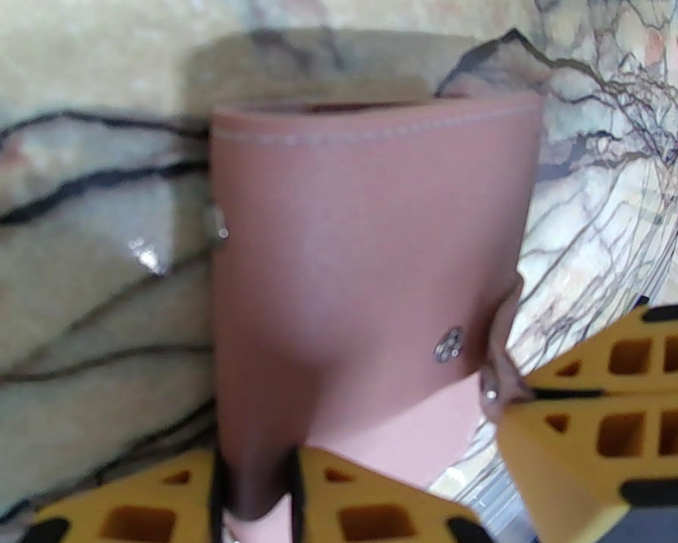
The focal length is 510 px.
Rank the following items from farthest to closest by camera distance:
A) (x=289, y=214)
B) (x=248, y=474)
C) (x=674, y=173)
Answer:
(x=674, y=173)
(x=248, y=474)
(x=289, y=214)

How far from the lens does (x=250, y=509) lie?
9.0 cm

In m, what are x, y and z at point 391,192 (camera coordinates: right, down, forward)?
(0.008, -0.011, 0.074)

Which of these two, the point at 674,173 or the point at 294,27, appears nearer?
the point at 294,27

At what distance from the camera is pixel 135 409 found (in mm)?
78

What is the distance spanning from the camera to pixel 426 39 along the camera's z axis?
94 mm

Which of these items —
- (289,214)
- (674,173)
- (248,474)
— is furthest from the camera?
(674,173)

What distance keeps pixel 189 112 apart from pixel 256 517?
0.08 meters

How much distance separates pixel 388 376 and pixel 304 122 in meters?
0.06

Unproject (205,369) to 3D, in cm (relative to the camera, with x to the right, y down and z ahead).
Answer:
(-2.3, 1.7, 8.5)

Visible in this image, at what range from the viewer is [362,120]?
65mm

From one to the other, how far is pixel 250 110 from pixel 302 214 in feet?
0.05

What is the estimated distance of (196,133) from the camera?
68 millimetres

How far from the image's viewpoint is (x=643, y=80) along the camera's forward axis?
8.91 inches

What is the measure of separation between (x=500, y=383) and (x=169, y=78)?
8.6cm

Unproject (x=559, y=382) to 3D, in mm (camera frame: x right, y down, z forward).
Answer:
(47, 24, 97)

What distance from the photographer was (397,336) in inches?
3.64

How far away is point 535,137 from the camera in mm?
101

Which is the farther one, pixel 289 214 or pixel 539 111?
pixel 539 111

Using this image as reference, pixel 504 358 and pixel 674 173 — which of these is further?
pixel 674 173

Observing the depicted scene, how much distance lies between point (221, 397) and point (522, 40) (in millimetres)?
114

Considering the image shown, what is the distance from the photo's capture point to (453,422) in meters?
0.14

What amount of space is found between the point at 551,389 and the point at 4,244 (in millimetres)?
101
